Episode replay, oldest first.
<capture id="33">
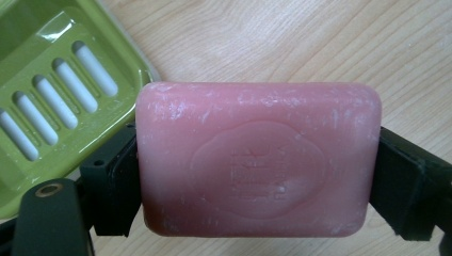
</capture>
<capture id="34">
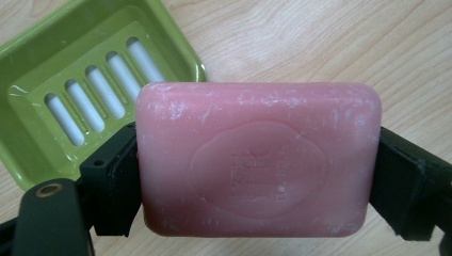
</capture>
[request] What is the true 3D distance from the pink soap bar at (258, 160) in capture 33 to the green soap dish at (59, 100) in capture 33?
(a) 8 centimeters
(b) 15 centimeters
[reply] b
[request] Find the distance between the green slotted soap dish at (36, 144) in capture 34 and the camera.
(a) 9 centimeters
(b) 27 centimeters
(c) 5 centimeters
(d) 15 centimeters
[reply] d
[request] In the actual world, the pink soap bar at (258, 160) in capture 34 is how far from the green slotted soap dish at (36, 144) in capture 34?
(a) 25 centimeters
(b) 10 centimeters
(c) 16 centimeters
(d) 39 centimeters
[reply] c
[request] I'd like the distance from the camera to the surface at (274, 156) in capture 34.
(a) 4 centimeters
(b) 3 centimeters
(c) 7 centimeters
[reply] c
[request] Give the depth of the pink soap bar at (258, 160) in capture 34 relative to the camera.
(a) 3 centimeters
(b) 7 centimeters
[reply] b
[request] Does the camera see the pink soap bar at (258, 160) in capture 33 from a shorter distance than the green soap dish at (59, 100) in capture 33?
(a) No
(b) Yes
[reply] b
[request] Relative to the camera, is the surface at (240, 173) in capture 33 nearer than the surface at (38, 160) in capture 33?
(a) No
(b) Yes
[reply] b
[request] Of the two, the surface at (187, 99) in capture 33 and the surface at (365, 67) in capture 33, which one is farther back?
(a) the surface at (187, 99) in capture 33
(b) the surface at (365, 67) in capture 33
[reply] b
